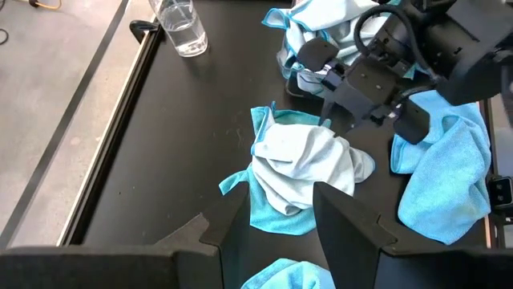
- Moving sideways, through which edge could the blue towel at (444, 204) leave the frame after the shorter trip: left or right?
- Right.
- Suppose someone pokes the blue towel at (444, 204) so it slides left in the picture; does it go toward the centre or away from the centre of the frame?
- Toward the centre.
